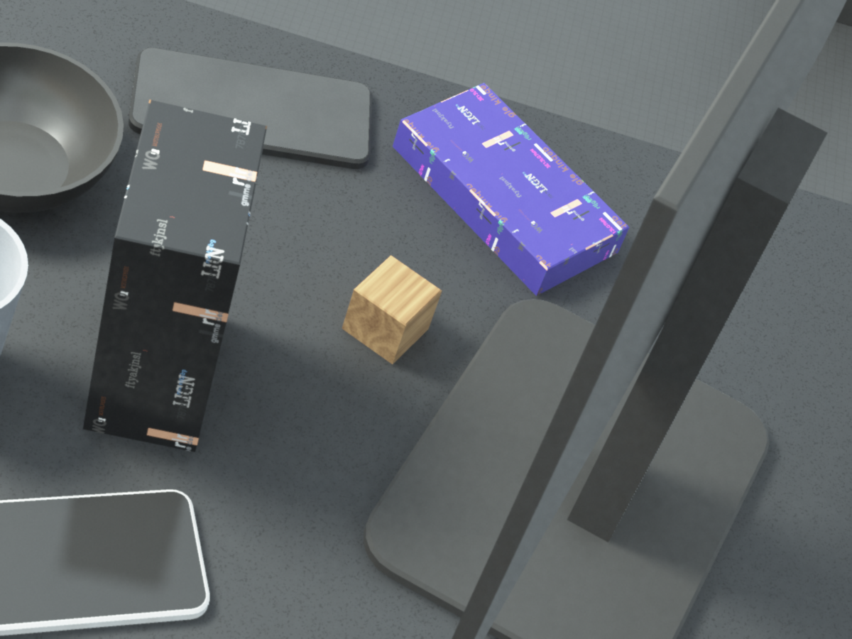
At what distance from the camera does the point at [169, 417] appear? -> Approx. 1050 millimeters.
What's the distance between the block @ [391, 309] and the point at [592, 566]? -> Approx. 179 millimeters.
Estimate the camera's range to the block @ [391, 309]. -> Approx. 1117 millimeters.
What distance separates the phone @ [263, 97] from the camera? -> Approx. 1239 millimeters.
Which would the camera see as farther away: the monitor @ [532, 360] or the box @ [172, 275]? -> The monitor.
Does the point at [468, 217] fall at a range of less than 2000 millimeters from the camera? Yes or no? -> Yes.
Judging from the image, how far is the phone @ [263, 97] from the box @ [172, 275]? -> Approx. 297 millimeters.
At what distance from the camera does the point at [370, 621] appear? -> Approx. 1030 millimeters.
